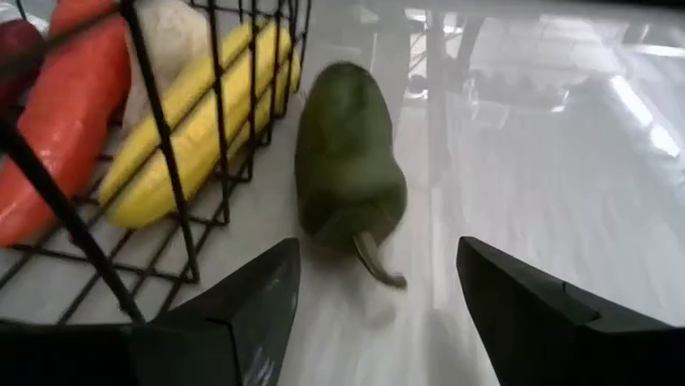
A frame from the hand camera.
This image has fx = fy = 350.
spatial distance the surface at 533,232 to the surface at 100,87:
210 mm
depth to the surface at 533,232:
159 mm
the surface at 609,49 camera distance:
301 mm
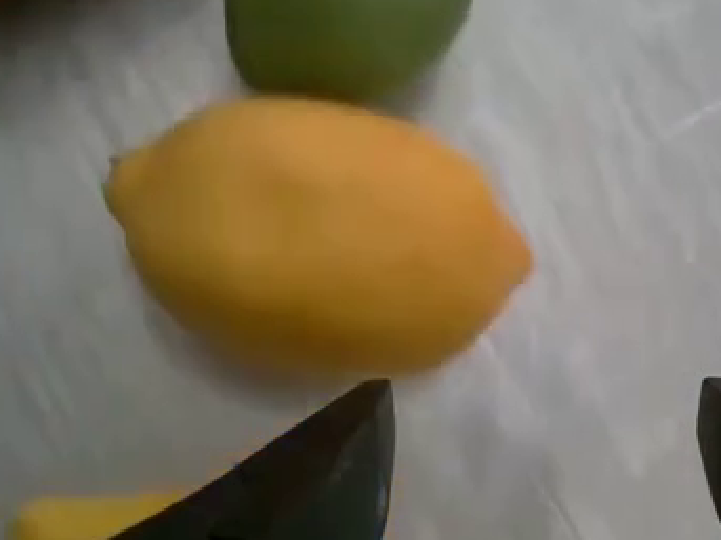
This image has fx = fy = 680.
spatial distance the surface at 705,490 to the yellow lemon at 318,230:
138 mm
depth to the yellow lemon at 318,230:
126 mm
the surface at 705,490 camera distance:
179 mm
